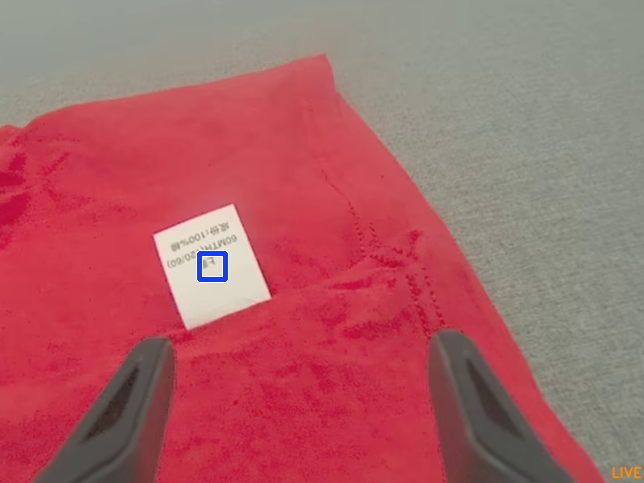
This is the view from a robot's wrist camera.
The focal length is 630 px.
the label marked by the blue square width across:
24 mm.
